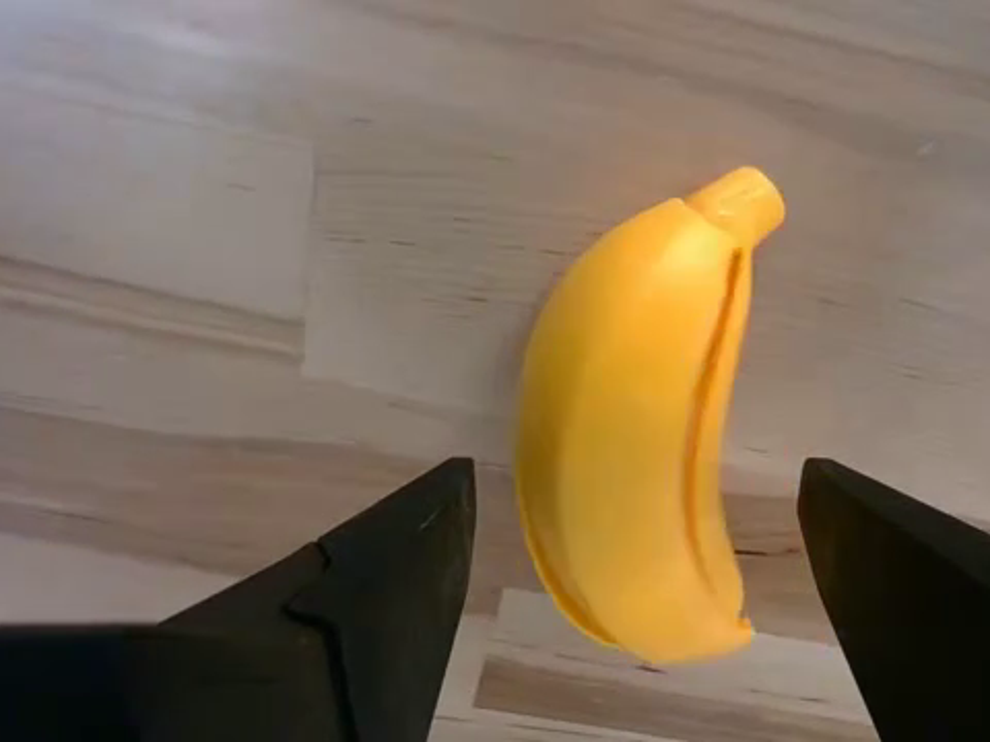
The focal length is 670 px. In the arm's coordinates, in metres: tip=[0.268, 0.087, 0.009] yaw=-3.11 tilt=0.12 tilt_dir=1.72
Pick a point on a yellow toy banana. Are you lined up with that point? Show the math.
Yellow toy banana: at (634, 347)
Spot straight below the gripper: (651, 493)
Offset right in the picture ≈ -0.003 m
Offset up in the picture ≈ 0.027 m
Picture right, in the arm's axes = (cos(yaw), sin(yaw)) = (cos(-3.11), sin(-3.11)) = (-1.000, -0.032)
Picture up, in the arm's axes = (-sin(yaw), cos(yaw)) = (0.032, -1.000)
Move = offset right * picture right + offset up * picture up = -0.003 * (-1.000, -0.032) + 0.027 * (0.032, -1.000) = (0.004, -0.027) m
Target = tip + move = (0.268, 0.087) + (0.004, -0.027) = (0.272, 0.060) m
Distance to move = sqrt(0.004^2 + (-0.027)^2) = 0.027 m
Lined up (within 0.02 m)? 0.027 >= 0.02, so no
